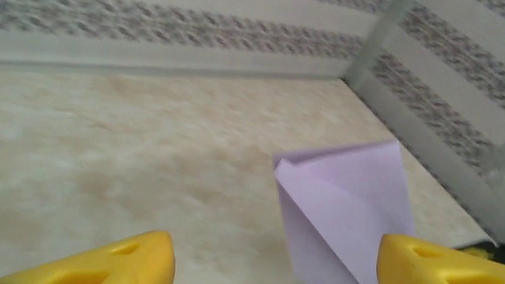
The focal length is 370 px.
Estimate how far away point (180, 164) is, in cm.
49.3
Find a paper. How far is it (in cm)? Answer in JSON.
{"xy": [342, 195], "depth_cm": 24.0}
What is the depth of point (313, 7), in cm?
76.6
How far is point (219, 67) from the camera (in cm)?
74.2
